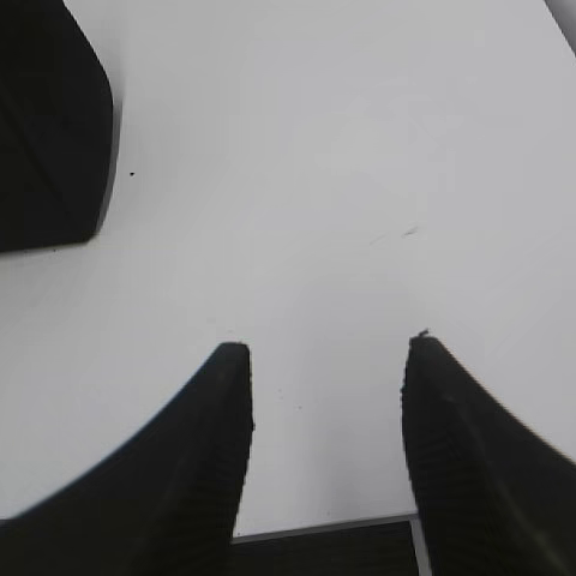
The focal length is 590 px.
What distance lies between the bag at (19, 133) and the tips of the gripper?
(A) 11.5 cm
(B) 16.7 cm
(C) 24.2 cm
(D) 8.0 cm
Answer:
(C) 24.2 cm
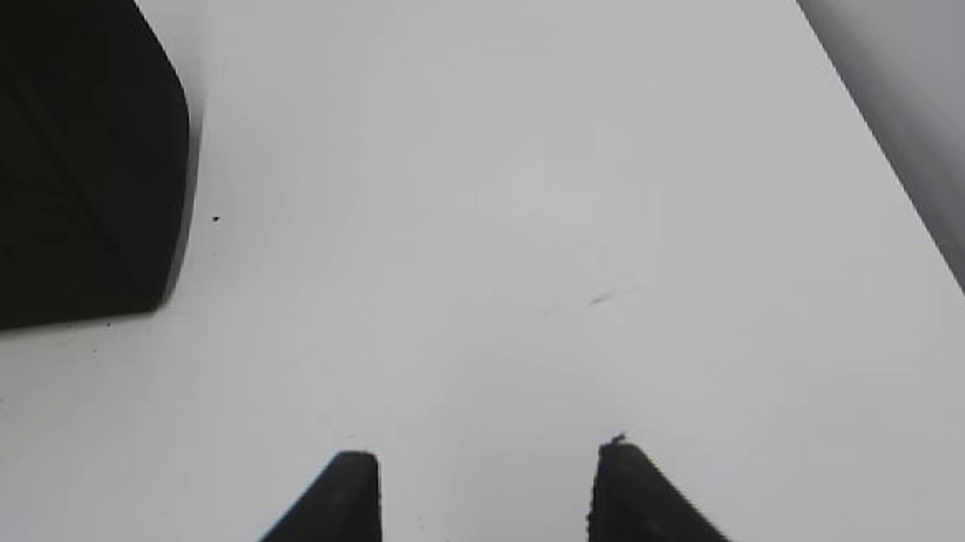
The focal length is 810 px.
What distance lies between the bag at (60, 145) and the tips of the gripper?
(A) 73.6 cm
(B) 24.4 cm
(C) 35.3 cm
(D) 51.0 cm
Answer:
(B) 24.4 cm
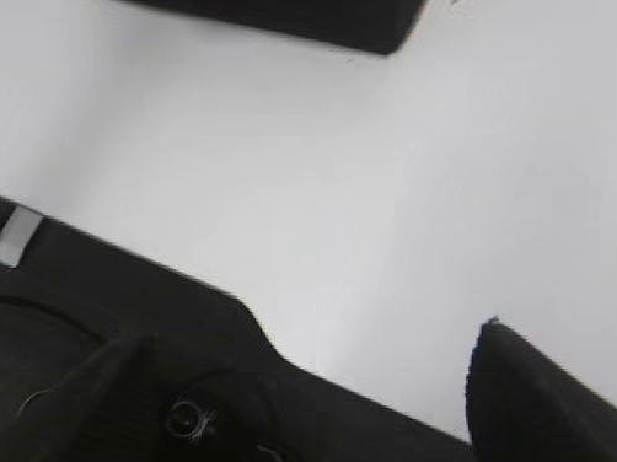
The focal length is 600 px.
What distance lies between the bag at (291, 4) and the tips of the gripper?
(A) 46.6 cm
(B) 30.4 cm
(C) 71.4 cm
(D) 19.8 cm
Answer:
(B) 30.4 cm
